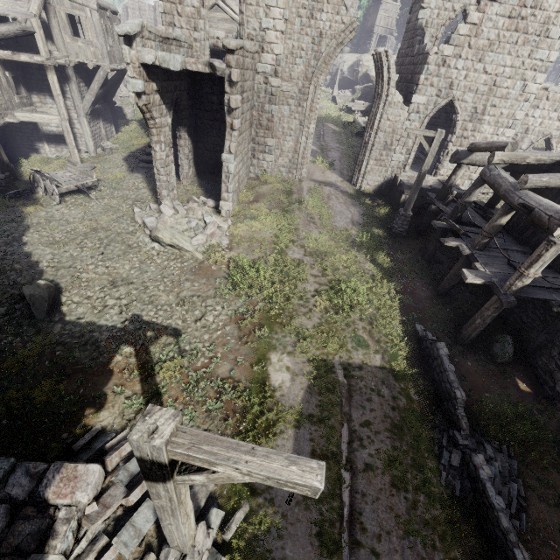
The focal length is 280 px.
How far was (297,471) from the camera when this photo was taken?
2.18 metres

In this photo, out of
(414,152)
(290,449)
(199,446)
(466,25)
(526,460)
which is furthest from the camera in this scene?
(414,152)

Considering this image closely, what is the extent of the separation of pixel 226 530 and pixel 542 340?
34.0 ft

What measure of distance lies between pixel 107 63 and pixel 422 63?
58.9 ft

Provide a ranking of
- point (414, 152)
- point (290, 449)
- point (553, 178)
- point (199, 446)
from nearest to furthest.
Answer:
point (199, 446)
point (290, 449)
point (553, 178)
point (414, 152)

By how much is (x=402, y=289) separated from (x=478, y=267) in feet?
9.23

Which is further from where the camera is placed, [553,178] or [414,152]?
[414,152]

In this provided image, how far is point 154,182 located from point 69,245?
6675 millimetres

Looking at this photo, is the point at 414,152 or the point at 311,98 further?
the point at 414,152

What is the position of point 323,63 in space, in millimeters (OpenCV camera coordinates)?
(2190, -10949, 14156)

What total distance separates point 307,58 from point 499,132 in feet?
36.9

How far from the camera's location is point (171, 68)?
32.9 ft

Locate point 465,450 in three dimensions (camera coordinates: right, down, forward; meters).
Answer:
(4.33, 3.99, 6.56)

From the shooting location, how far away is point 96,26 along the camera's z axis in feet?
51.9

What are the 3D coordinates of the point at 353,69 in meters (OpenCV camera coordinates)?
(11.02, -31.38, 41.75)

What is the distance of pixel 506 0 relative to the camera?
12531 mm

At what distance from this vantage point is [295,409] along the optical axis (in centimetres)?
710

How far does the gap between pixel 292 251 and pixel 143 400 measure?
25.4 ft

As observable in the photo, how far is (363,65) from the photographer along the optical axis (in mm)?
40375

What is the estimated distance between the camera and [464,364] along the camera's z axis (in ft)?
29.3

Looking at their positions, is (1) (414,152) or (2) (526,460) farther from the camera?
(1) (414,152)

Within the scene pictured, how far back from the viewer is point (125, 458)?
19.2 ft

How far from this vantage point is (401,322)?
9906 mm
